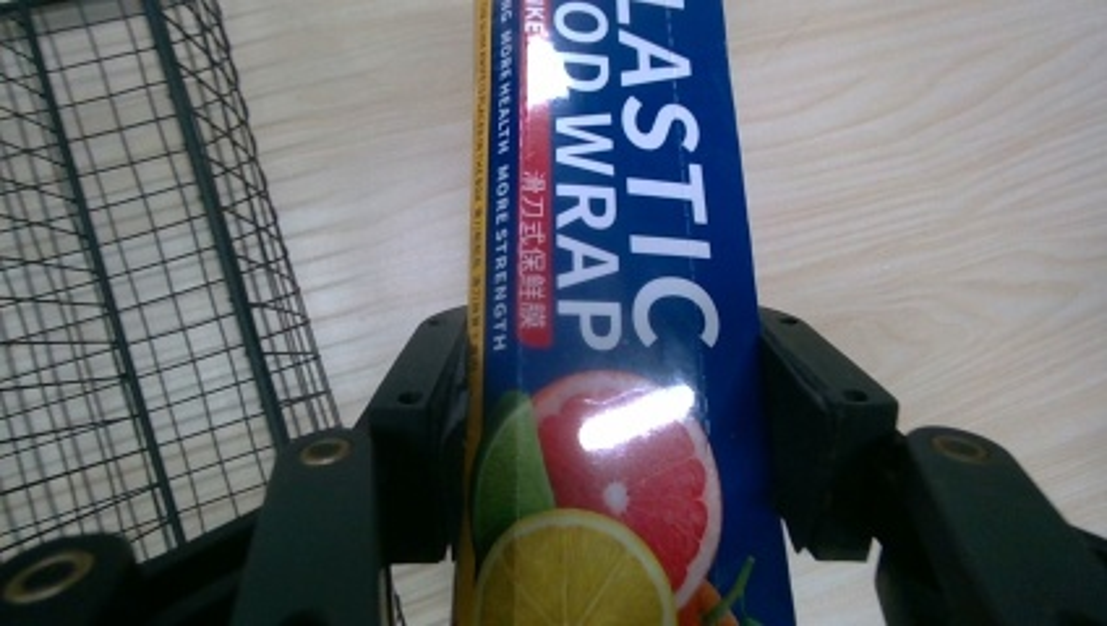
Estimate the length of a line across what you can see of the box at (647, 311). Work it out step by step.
True size ≈ 4.4 cm
Endpoints: (471, 311), (755, 311)
Size in pixels = 755 − 471 = 284 px
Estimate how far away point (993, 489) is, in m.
0.060
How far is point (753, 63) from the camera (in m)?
0.283
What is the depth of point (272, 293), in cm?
24.6
